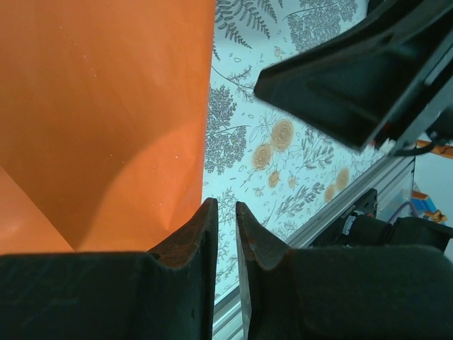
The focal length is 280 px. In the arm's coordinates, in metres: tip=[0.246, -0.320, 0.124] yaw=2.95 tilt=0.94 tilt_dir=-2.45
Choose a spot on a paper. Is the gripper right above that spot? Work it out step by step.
Paper: pixel (106, 120)
Where the gripper would land: (156, 179)
Offset right in the picture ~ -0.034 m
Offset up in the picture ~ 0.045 m
Picture right, in the arm's axes = (cos(yaw), sin(yaw)) = (cos(2.95), sin(2.95)) = (-0.982, 0.190)
Picture up, in the arm's axes = (-sin(yaw), cos(yaw)) = (-0.190, -0.982)
Move = offset right * picture right + offset up * picture up = -0.034 * (-0.982, 0.190) + 0.045 * (-0.190, -0.982) = (0.025, -0.051) m
New position = tip + move = (0.246, -0.320) + (0.025, -0.051) = (0.271, -0.371) m
Distance to move = sqrt(0.025**2 + (-0.051)**2) = 0.057 m
Lined up (within 0.02 m)? 0.057 >= 0.02, so no
